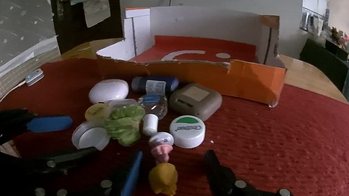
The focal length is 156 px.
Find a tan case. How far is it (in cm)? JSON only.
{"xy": [195, 101], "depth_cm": 15.9}
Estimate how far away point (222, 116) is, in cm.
16.4
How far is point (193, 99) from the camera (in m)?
0.16
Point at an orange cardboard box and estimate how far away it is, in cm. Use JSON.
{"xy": [199, 77], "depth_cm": 17.8}
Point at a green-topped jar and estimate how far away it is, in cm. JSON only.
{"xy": [187, 131], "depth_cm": 13.4}
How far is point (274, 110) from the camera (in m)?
0.17
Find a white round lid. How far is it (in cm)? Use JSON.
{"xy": [90, 137], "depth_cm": 13.6}
